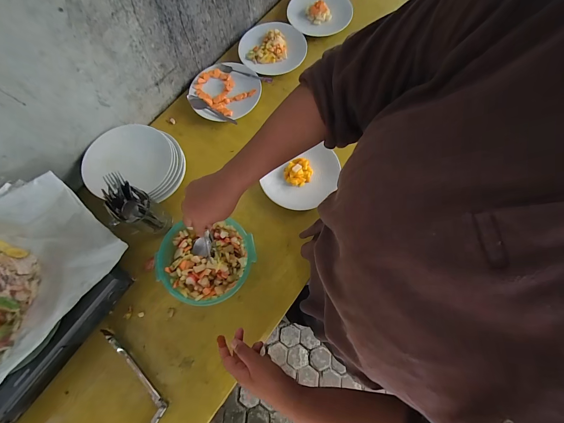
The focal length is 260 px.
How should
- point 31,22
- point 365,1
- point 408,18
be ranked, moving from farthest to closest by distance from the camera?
point 365,1, point 31,22, point 408,18

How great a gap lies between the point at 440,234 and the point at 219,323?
0.525 metres

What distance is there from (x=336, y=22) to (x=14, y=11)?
802mm

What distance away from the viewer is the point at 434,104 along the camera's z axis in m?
0.211

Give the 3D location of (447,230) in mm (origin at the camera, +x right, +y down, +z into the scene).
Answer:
(107, 12, 170)

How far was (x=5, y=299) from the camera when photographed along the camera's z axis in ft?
1.366

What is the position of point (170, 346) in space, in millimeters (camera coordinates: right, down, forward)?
(-237, 289, 562)

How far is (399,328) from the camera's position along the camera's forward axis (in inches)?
7.77

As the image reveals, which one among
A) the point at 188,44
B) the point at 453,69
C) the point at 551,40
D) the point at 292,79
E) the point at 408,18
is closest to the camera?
the point at 551,40

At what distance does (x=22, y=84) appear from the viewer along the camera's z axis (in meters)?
0.460

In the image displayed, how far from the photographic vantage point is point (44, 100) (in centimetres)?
50.2

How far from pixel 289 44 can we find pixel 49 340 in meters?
0.916

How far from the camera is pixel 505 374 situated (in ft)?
0.475

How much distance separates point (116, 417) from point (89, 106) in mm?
653

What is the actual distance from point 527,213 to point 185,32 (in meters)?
0.800

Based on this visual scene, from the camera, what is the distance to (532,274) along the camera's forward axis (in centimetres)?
13.4

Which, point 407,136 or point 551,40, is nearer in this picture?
point 551,40

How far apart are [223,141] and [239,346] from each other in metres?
0.508

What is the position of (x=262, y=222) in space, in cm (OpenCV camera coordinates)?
(-4.6, 2.7, 63.4)

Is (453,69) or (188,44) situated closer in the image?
(453,69)

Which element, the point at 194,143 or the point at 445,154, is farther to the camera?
the point at 194,143

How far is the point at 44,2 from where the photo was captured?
42.1 centimetres

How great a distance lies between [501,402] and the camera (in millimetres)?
144
